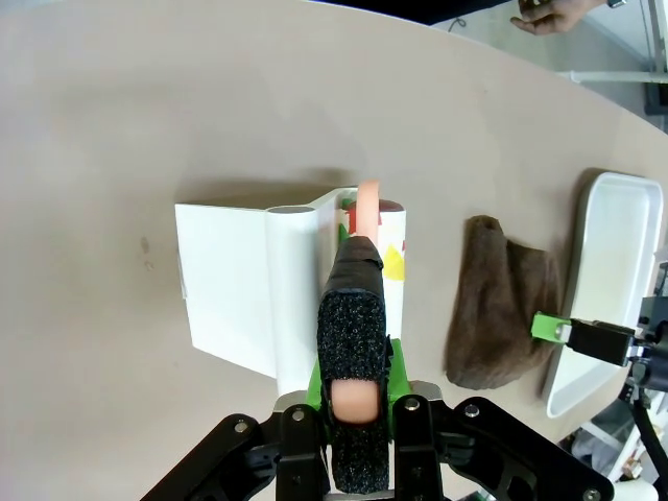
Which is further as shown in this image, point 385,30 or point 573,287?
point 573,287

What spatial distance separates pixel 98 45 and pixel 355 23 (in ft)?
0.589

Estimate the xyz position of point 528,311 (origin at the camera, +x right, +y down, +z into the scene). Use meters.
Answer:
(0.183, 0.041, 0.337)

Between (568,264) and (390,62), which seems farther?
(568,264)

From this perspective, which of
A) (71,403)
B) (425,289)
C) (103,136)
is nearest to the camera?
(103,136)

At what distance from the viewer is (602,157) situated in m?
0.411

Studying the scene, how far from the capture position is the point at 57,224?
0.636 feet

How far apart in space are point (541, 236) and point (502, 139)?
0.128 m

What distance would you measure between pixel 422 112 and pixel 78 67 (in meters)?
0.254

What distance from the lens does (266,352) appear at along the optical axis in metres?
0.214

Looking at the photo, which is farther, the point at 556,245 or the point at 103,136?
the point at 556,245

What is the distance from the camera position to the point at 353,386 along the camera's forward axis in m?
0.108

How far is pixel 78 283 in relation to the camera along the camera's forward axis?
0.688ft

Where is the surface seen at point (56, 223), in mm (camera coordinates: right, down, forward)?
(-183, -30, 193)

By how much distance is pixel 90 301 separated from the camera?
216 mm

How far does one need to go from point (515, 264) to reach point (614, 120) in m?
0.306

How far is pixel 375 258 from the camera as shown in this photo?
14.5cm

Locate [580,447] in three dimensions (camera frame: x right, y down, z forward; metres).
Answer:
(1.558, 1.156, 1.928)

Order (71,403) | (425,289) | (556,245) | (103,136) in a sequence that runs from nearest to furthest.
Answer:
(103,136), (71,403), (425,289), (556,245)

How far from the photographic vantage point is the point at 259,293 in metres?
0.204

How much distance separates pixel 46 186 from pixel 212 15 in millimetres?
153

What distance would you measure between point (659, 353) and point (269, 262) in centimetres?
30.4

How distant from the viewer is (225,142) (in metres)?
0.228
